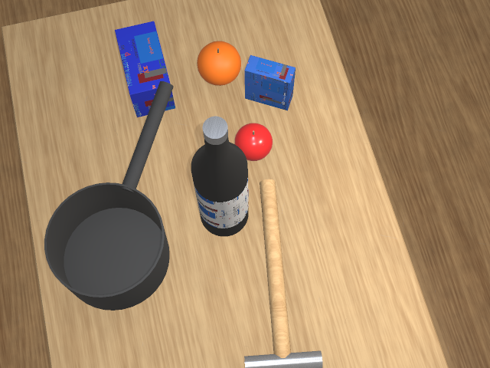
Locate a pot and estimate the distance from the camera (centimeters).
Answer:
[112, 233], 112.3 centimeters

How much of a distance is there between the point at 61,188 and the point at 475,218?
126.4 centimetres

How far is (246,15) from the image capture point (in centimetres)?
127.7

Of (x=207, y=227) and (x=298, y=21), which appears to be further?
(x=298, y=21)

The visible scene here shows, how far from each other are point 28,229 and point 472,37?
4.719 ft

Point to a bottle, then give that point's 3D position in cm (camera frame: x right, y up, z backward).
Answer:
(220,180), at (-3.1, 0.4, -93.6)

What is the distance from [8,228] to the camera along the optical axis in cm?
200.7

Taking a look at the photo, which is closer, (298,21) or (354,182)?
(354,182)

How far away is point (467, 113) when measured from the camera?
212.7 cm

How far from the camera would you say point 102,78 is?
4.041 feet

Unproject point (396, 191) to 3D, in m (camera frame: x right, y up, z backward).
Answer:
(0.425, -0.020, -2.038)

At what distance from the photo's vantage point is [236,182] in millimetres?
949

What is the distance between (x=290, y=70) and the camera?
1128mm

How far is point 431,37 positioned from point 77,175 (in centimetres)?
142.5

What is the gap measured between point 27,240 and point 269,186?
42.78 inches

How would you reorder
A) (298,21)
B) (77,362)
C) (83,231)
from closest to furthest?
1. (77,362)
2. (83,231)
3. (298,21)

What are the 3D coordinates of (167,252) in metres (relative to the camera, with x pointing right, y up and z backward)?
(-0.115, -0.102, -1.075)

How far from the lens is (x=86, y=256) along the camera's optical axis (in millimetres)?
1110

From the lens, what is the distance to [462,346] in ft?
6.147
